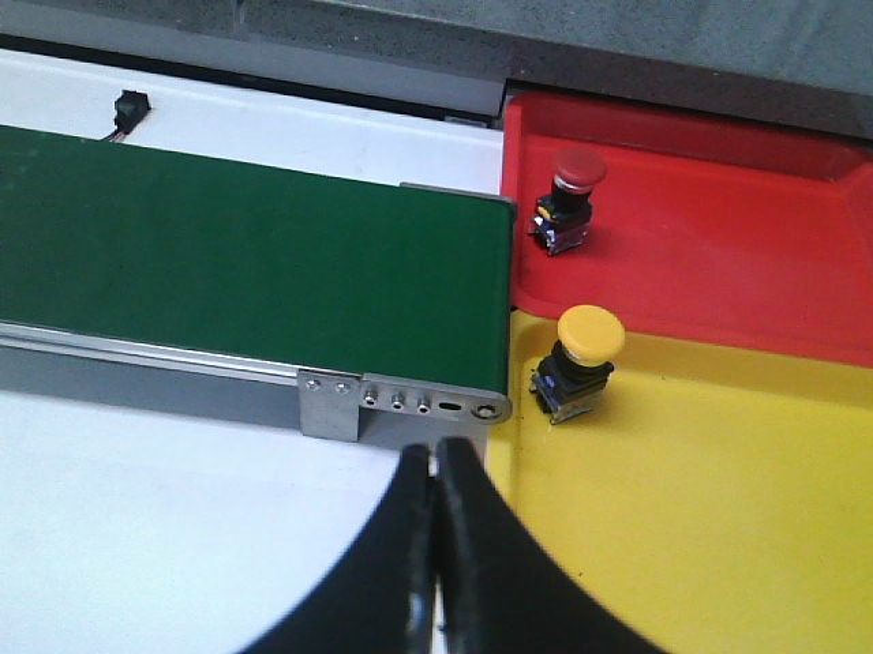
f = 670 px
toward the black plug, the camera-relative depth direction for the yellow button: farther
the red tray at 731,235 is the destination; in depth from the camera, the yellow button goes farther
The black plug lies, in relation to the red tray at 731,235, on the left side of it in the image.
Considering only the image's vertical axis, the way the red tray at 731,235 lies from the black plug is down.
